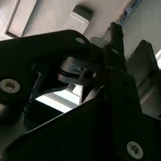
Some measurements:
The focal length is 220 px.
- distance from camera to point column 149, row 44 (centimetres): 14.7
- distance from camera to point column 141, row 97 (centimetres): 12.5
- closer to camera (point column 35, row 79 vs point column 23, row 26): point column 35, row 79
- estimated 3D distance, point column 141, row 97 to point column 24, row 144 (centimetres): 7.9
